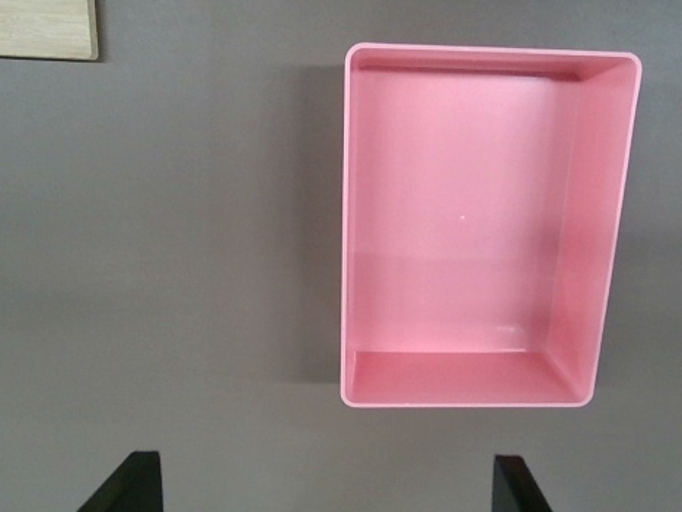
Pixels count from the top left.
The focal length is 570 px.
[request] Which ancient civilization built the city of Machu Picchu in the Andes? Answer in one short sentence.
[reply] Machu Picchu was built by the Inca.
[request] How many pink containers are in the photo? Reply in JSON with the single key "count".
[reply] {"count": 1}
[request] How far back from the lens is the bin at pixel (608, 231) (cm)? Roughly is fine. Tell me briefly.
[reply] The bin at pixel (608, 231) is at a depth of 50 cm.
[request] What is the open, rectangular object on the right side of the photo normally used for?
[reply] It is normally used for holding, sorting or storing small items.
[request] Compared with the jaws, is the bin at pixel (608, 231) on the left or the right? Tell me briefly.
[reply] Horizontally, the bin at pixel (608, 231) is offset from the gripper to the right.
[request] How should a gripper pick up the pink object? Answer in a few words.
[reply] Grip one side wall by the rim.
